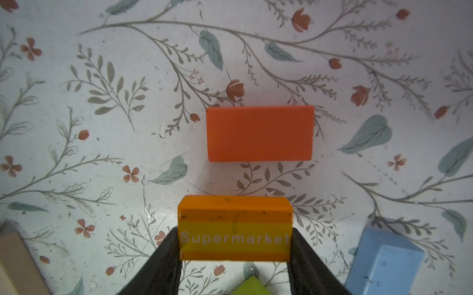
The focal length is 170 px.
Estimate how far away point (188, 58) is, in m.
0.101
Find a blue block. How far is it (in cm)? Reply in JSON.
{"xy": [388, 258], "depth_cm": 10.4}
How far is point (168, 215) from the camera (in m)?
0.118
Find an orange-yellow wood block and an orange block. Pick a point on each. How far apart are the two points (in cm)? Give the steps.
Orange-yellow wood block: pixel (229, 228), depth ~ 8.2 cm
Orange block: pixel (250, 133), depth ~ 9.2 cm
Gap in the image plane ~ 4.6 cm
Depth gap = 9.2 - 8.2 = 1.0 cm
Distance = sqrt(gap in the image plane**2 + depth gap**2) = sqrt(4.6**2 + 1.0**2) = 4.7 cm
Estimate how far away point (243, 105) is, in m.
0.105
